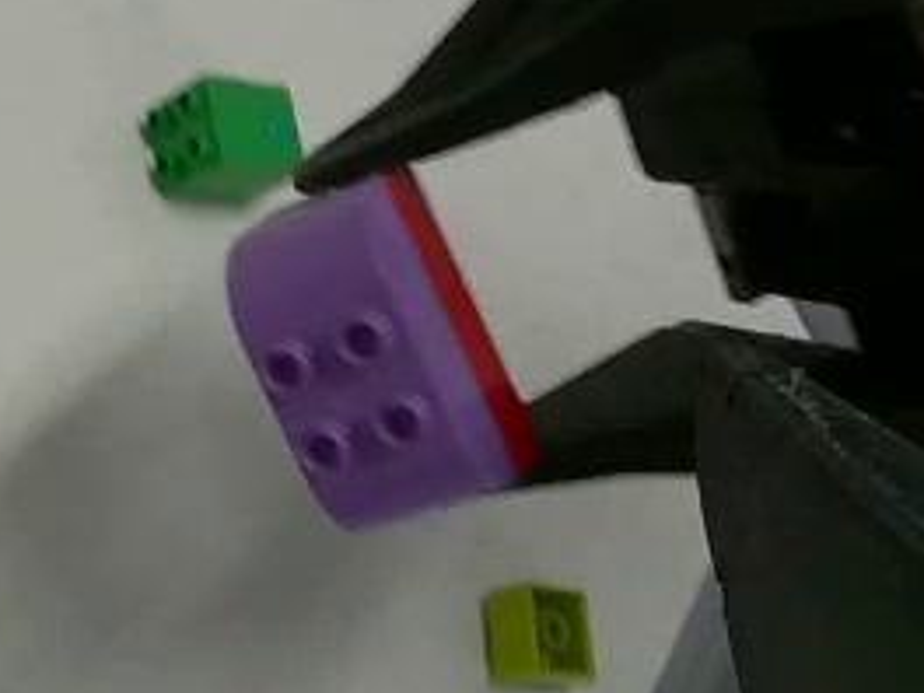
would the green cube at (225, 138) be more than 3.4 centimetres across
Yes

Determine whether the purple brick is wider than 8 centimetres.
No

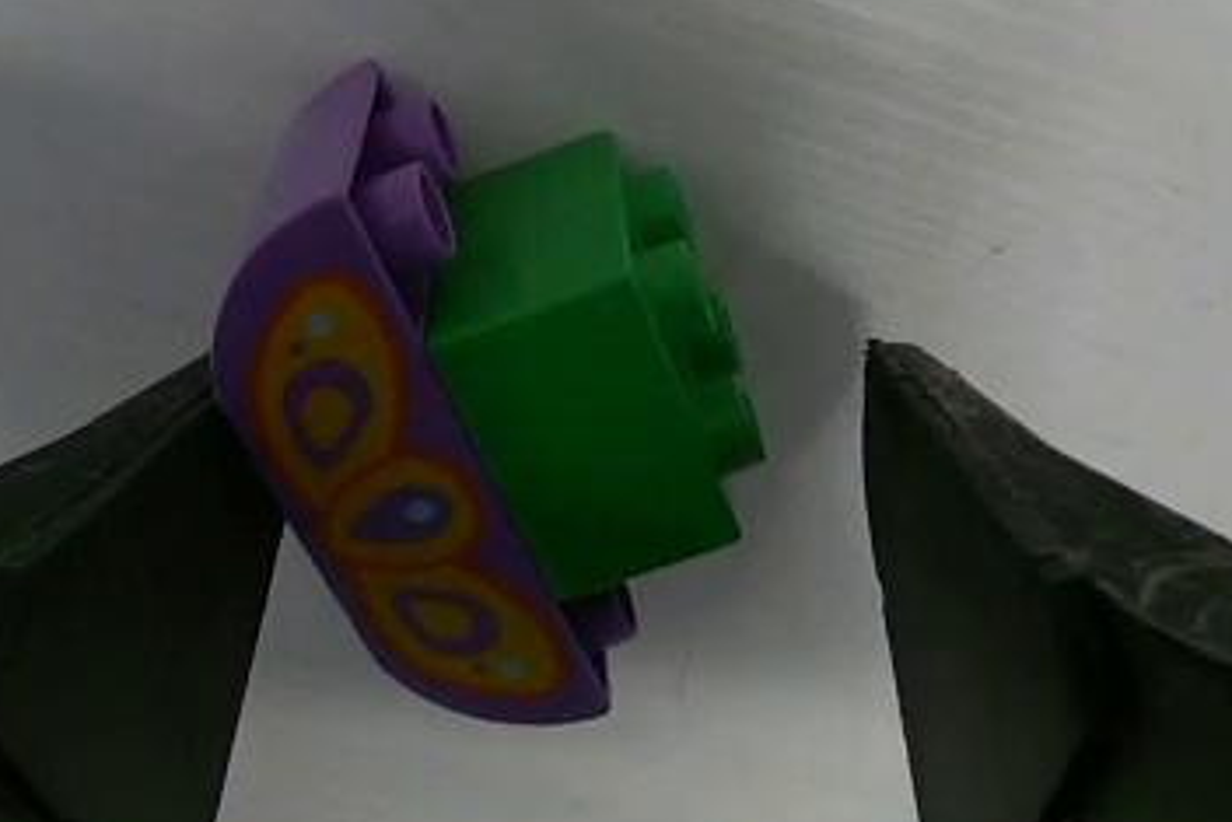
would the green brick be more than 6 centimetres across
No

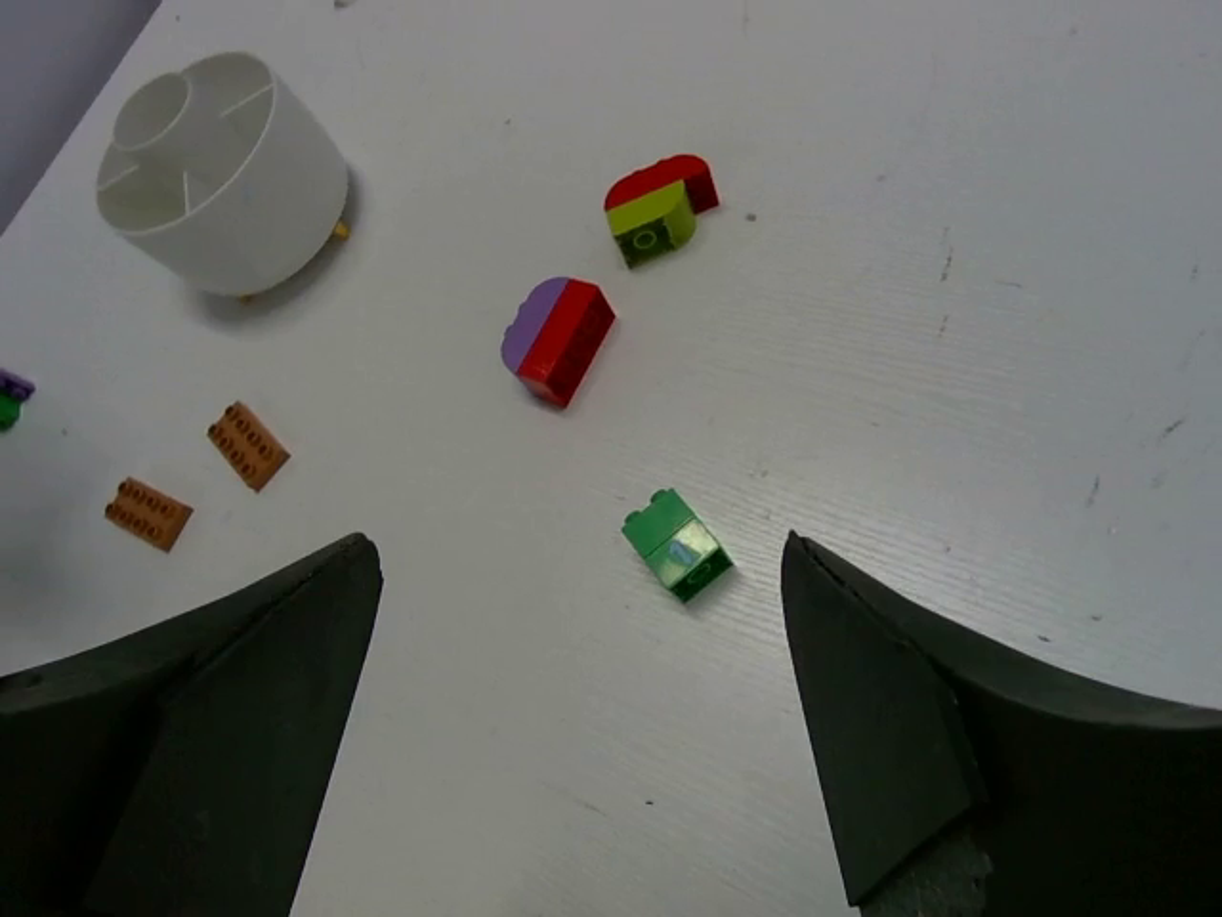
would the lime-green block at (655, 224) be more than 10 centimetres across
No

